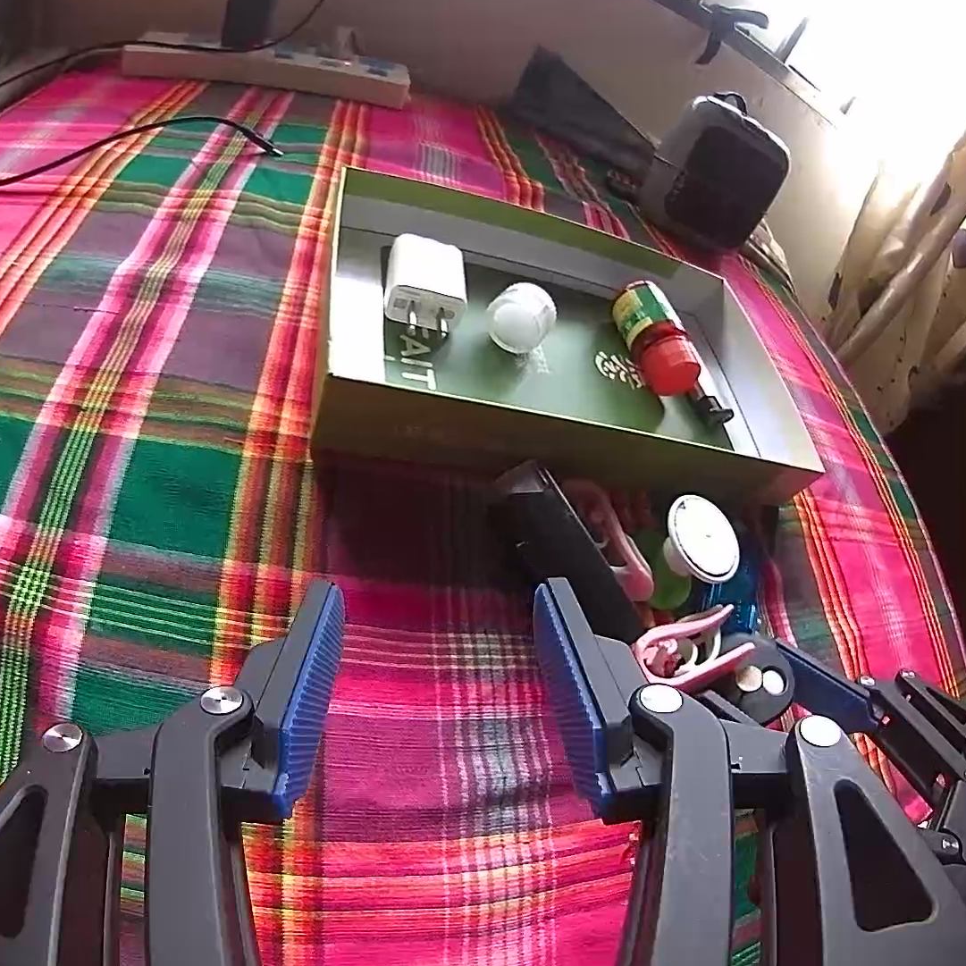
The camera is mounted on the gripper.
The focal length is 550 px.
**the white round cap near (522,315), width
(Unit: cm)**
Around 3.2 cm

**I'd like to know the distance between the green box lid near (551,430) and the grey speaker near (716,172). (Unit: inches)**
Around 14.1 in

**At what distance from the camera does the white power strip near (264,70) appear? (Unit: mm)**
Around 360 mm

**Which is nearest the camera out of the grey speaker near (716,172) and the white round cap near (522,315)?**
The white round cap

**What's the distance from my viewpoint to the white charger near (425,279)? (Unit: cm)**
Around 22.1 cm

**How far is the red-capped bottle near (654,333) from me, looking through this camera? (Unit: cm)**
Around 24.9 cm

